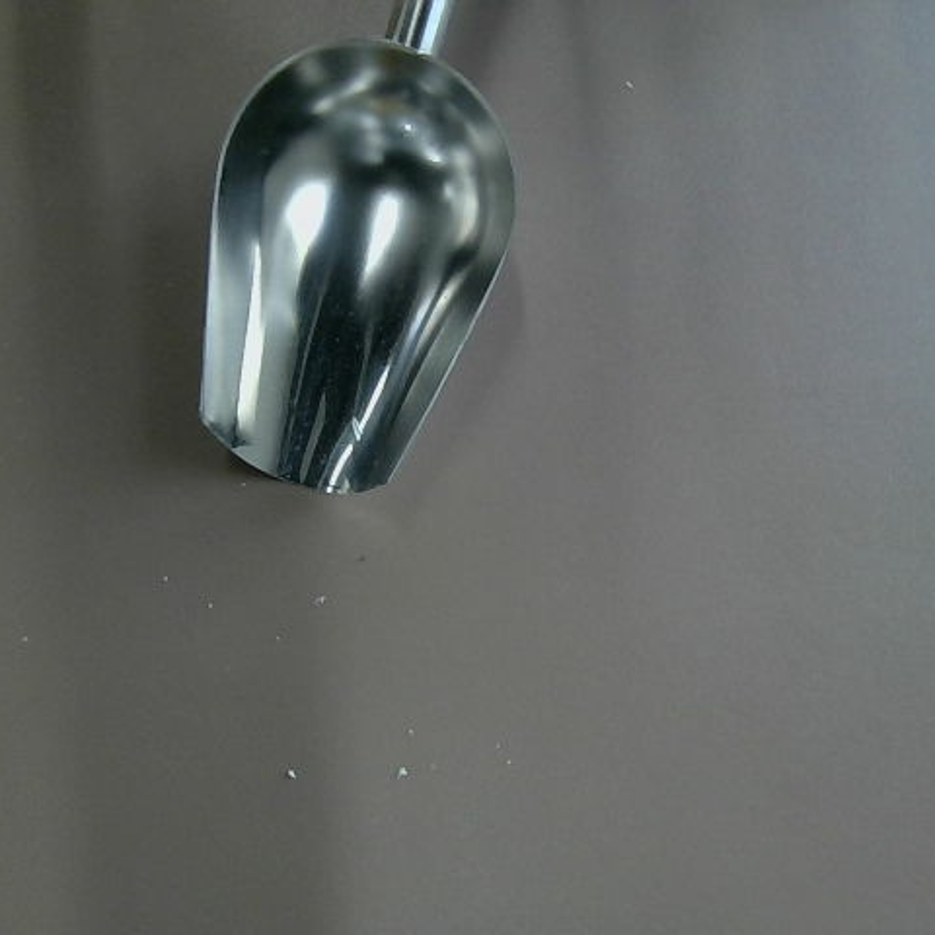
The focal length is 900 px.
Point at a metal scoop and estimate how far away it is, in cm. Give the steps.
Pixel: (365, 215)
Opposite edges: (337, 492), (378, 42)
Span in pixels = sqrt((378 - 337)**2 + (492 - 42)**2) = 452 px
Physical span ~ 14.6 cm
Depth = focal length * physical span / span in pixels = 900 * 14.6 / 452 = 29.1 cm
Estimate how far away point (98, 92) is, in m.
0.330
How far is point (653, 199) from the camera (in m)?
0.332
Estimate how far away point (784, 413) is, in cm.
33.1
